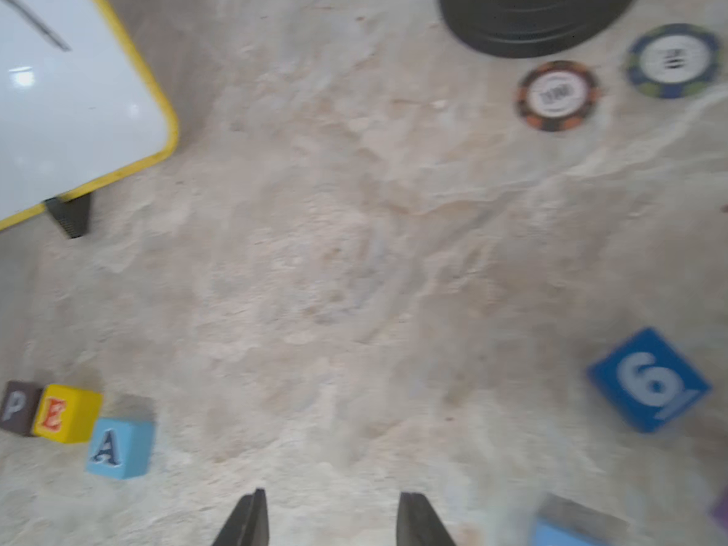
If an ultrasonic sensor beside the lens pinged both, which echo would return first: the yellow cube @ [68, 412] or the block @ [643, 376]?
The block
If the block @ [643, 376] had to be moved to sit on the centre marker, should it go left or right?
Left
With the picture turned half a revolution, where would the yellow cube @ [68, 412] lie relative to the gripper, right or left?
Right
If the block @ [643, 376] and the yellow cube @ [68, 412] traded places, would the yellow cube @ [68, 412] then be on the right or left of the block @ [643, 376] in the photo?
Right
